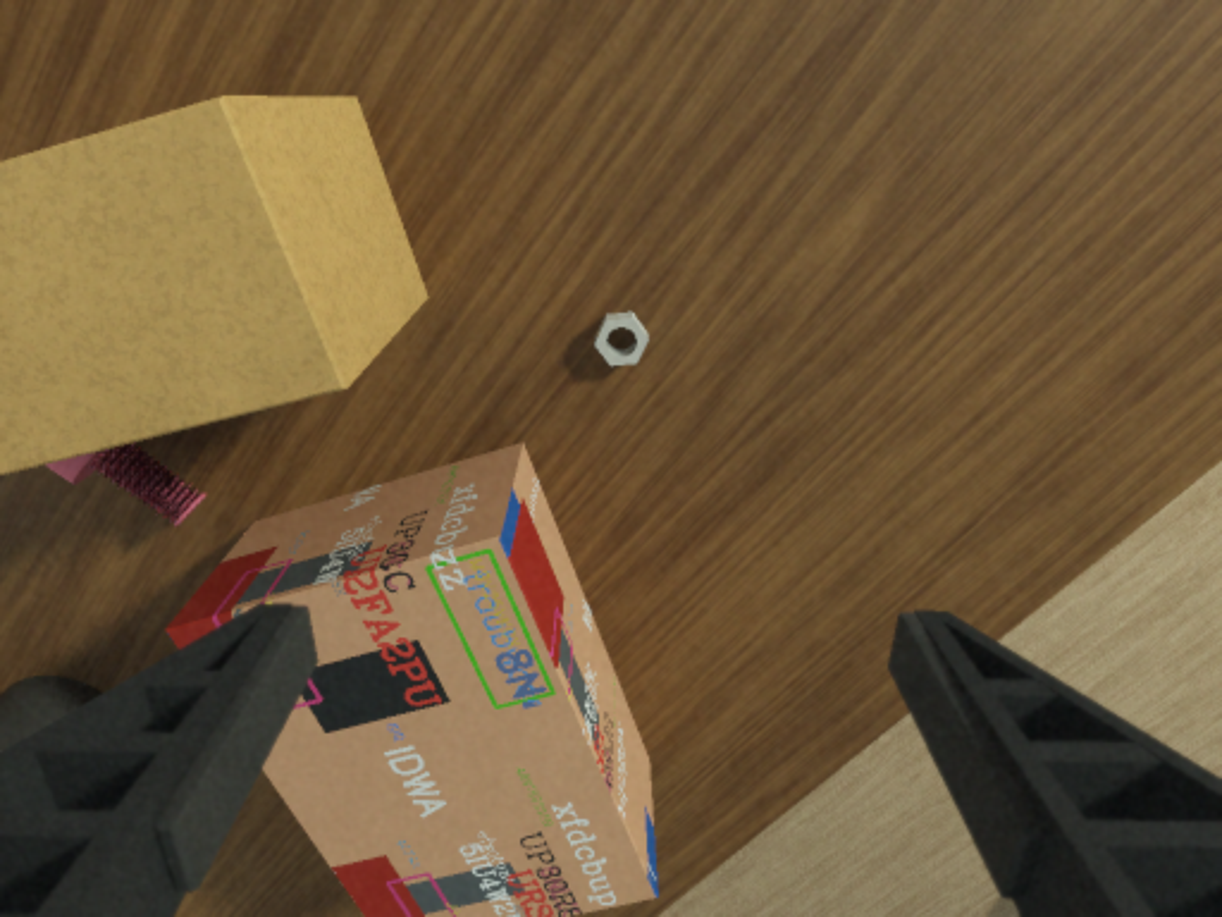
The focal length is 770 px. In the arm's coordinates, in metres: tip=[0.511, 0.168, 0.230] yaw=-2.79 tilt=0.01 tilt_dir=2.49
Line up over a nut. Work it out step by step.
Nut: pixel (621, 354)
Spot straight below the gripper: (605, 276)
Error right in the image ≈ 0.005 m
Error up in the image ≈ -0.026 m
Image right, in the arm's axes = (cos(yaw), sin(yaw)) = (cos(-2.79), sin(-2.79)) = (-0.939, -0.344)
Image up, in the arm's axes = (-sin(yaw), cos(yaw)) = (0.344, -0.939)
Move = error right × image right + error up × image up = 0.005 × (-0.939, -0.344) + (-0.026) × (0.344, -0.939) = (-0.014, 0.023) m
Goal = tip + move = (0.511, 0.168) + (-0.014, 0.023) = (0.497, 0.191) m
Length of the move = √((-0.014)² + 0.023²) = 0.027 m
Already lined up (within 0.02 m)? 0.027 ≥ 0.02, so no
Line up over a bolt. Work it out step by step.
Bolt: pixel (134, 478)
Spot straight below the gripper: (605, 276)
Error right in the image ≈ -0.165 m
Error up in the image ≈ -0.068 m
Image right, in the arm's axes = (cos(yaw), sin(yaw)) = (cos(-2.79), sin(-2.79)) = (-0.939, -0.344)
Image up, in the arm's axes = (-sin(yaw), cos(yaw)) = (0.344, -0.939)
Move = error right × image right + error up × image up = -0.165 × (-0.939, -0.344) + (-0.068) × (0.344, -0.939) = (0.132, 0.121) m
Goal = tip + move = (0.511, 0.168) + (0.132, 0.121) = (0.643, 0.289) m
Length of the move = √(0.132² + 0.121²) = 0.179 m
Already lined up (within 0.02 m)? 0.179 ≥ 0.02, so no
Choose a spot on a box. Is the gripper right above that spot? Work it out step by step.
Box: pixel (194, 273)
Spot straight below the gripper: (605, 276)
Error right in the image ≈ -0.090 m
Error up in the image ≈ 0.019 m
Image right, in the arm's axes = (cos(yaw), sin(yaw)) = (cos(-2.79), sin(-2.79)) = (-0.939, -0.344)
Image up, in the arm's axes = (-sin(yaw), cos(yaw)) = (0.344, -0.939)
Move = error right × image right + error up × image up = -0.090 × (-0.939, -0.344) + 0.019 × (0.344, -0.939) = (0.091, 0.013) m
Goal = tip + move = (0.511, 0.168) + (0.091, 0.013) = (0.602, 0.181) m
Length of the move = √(0.091² + 0.013²) = 0.092 m
Lined up (within 0.02 m)? 0.092 ≥ 0.02, so no
